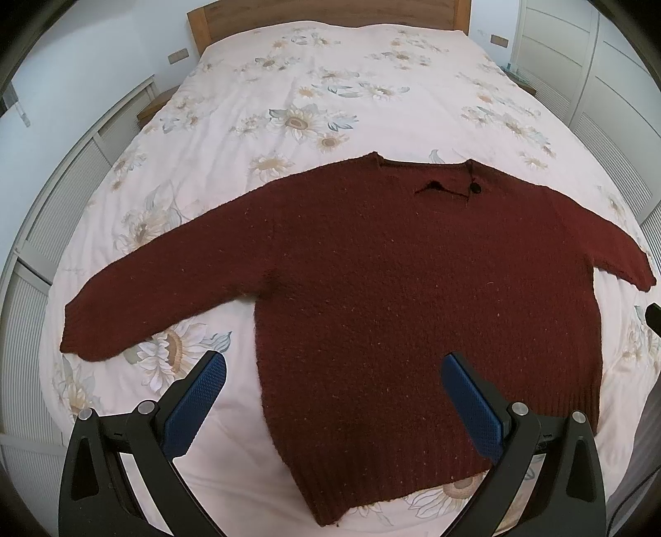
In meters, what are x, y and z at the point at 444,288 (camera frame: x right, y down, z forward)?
(0.122, 0.012, 0.259)

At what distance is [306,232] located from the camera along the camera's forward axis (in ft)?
0.990

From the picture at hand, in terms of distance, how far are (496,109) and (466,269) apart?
58.2 cm

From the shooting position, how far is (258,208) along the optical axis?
1.056 feet

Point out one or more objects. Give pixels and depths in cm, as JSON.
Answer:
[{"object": "floral bedspread", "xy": [330, 83], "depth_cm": 54.8}]

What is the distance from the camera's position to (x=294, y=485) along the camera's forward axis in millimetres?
179

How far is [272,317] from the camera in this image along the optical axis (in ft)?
0.843

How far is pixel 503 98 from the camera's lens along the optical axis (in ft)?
1.725

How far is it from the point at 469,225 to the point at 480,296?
0.101 m

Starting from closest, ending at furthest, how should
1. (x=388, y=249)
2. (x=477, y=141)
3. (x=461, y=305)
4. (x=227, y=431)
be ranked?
1. (x=227, y=431)
2. (x=461, y=305)
3. (x=388, y=249)
4. (x=477, y=141)

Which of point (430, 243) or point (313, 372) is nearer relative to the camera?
point (313, 372)

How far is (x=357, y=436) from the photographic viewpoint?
0.197m

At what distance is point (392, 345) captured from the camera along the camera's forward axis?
236 millimetres

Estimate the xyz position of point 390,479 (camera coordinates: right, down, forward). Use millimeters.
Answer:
(53, 184, 174)

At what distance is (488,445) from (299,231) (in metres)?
0.283

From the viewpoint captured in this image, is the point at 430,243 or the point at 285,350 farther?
the point at 430,243

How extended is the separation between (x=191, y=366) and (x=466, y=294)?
0.314 m

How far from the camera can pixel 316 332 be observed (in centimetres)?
24.7
